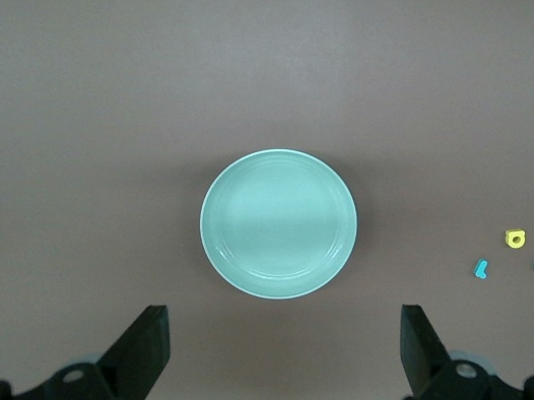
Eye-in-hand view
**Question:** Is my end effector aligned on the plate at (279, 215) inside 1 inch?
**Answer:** Nope

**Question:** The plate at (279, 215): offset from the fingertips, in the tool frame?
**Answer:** 3.1 cm left; 3.6 cm down; 35.2 cm forward

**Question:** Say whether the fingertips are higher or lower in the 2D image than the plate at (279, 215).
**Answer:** Lower

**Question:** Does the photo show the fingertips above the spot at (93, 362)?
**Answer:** Yep

